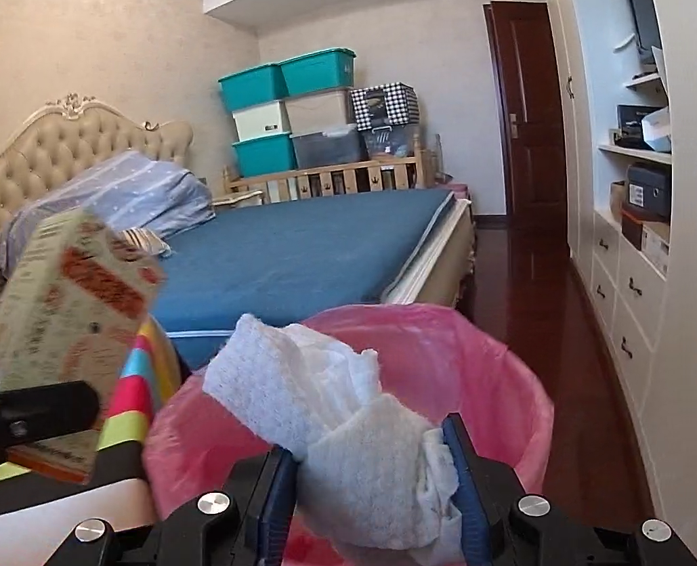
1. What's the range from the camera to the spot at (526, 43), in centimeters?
296.0 centimeters
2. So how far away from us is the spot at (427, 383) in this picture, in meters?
0.297 meters
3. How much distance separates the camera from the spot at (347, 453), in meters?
0.095 meters
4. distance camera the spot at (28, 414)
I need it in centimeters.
10.5 centimeters
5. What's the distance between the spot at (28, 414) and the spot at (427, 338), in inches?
10.0 inches
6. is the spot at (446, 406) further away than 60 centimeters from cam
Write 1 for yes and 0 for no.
0
